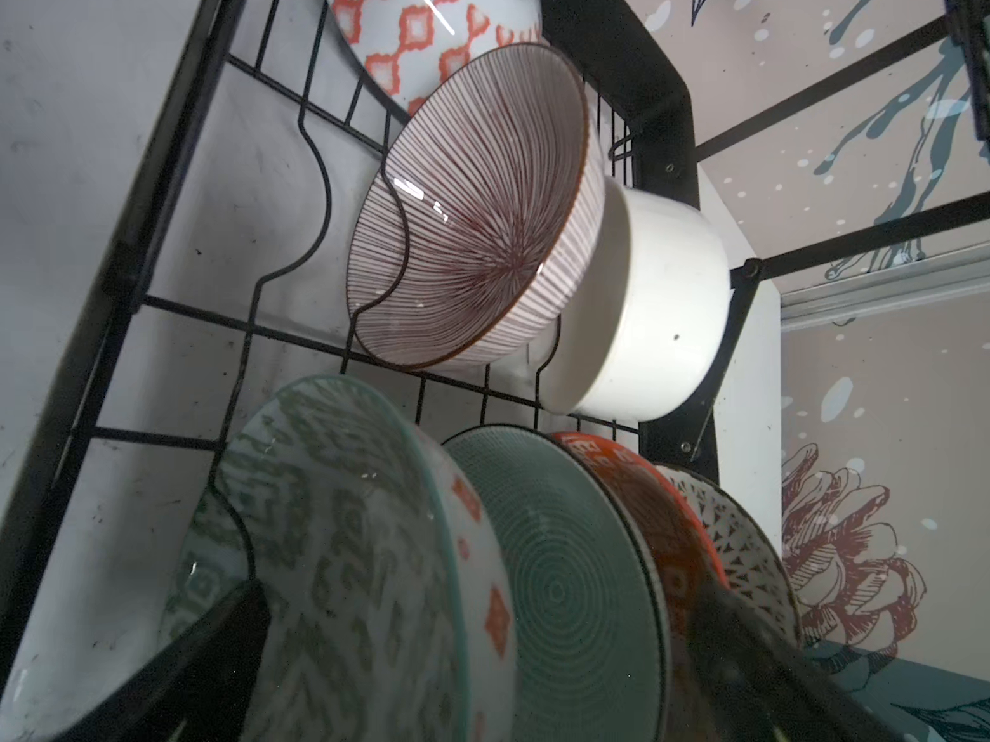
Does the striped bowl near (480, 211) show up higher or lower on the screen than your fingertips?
higher

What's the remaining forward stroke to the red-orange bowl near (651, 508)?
3.8 cm

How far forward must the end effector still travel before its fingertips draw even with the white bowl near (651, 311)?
8.6 cm

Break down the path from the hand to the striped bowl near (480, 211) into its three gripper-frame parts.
right 0.2 cm, up 5.6 cm, forward 12.7 cm

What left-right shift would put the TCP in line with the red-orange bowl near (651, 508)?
right 5.5 cm

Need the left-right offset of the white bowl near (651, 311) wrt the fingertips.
right 6.5 cm

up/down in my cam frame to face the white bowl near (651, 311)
up

